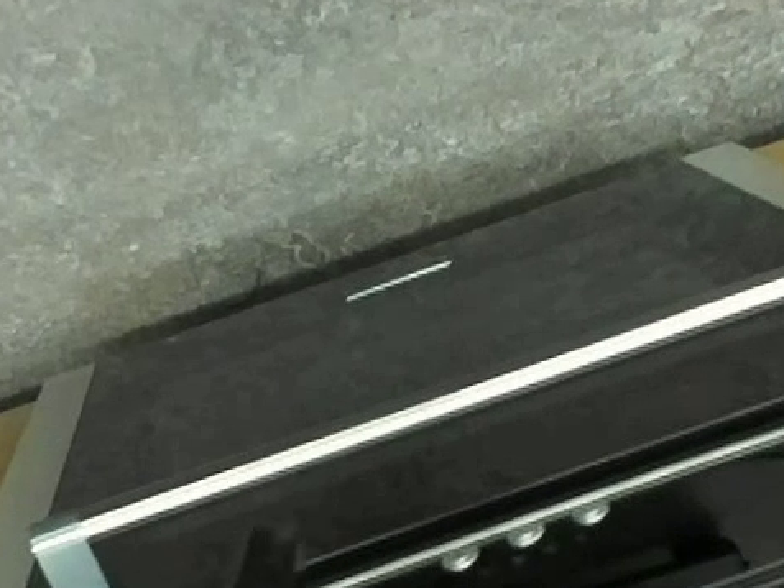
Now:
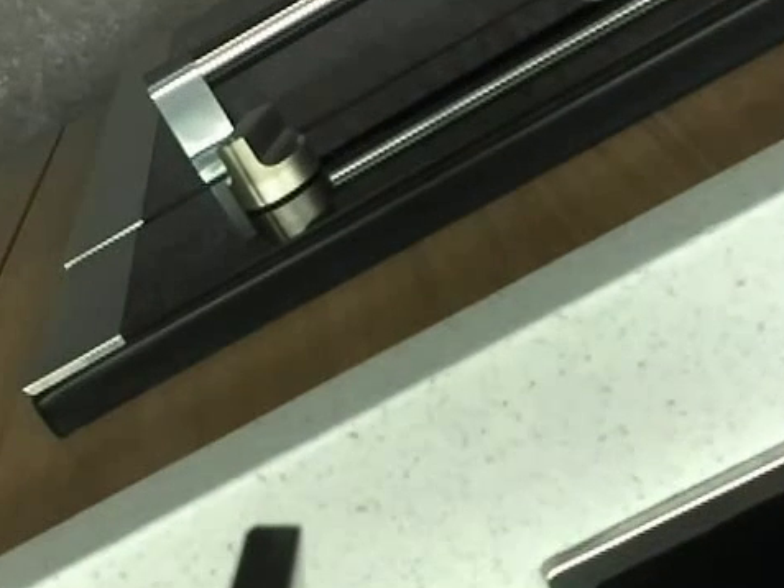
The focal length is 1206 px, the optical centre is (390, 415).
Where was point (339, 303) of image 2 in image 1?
out of view
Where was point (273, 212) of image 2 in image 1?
out of view
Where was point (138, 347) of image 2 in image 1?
out of view
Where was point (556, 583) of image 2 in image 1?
out of view
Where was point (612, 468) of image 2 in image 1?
out of view
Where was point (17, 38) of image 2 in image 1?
out of view
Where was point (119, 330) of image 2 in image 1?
out of view
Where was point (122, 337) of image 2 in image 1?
out of view
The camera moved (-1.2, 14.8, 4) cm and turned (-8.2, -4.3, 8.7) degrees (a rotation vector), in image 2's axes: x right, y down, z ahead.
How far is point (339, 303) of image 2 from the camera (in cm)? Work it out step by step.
Same point in image 1: out of view, so can't triangulate
Depth ≈ 42.5 cm
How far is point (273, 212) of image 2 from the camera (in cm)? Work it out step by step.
Same point in image 1: out of view, so can't triangulate
Depth ≈ 46.9 cm
